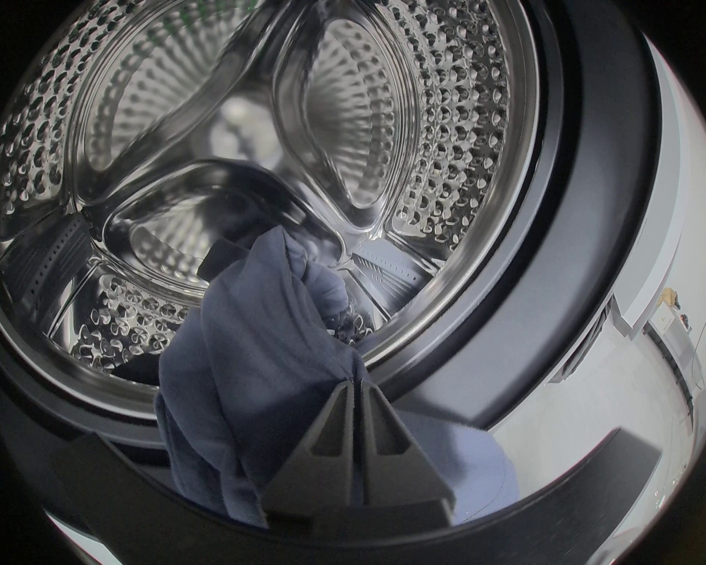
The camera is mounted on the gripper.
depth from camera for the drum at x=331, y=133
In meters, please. 0.213 meters
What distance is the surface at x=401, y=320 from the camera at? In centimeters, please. 14.0 centimeters
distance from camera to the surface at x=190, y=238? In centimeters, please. 21.4 centimeters
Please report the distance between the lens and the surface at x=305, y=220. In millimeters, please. 267 millimeters
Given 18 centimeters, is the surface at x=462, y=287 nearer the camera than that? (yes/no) yes
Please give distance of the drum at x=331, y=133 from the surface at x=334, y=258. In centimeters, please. 19.4 centimeters
